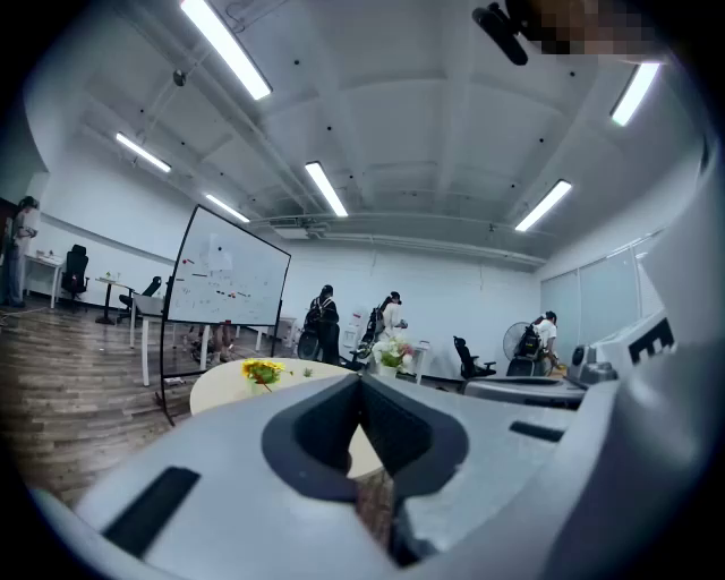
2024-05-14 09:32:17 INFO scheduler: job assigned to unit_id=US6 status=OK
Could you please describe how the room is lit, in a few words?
Brightly lit by ceiling strip lights
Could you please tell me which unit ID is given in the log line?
The unit ID given in the log line is US6.
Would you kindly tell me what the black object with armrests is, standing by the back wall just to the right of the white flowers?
It is a black office chair.
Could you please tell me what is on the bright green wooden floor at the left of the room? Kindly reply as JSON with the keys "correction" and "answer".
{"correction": "The wooden floor is brown, not bright green.", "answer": "Desks, chairs and a standing person are on the floor at the left."}
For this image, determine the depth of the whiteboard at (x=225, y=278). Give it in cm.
124 centimeters
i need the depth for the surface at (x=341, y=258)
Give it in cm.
402 centimeters
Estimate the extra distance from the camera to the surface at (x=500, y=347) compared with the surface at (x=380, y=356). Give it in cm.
216 centimeters
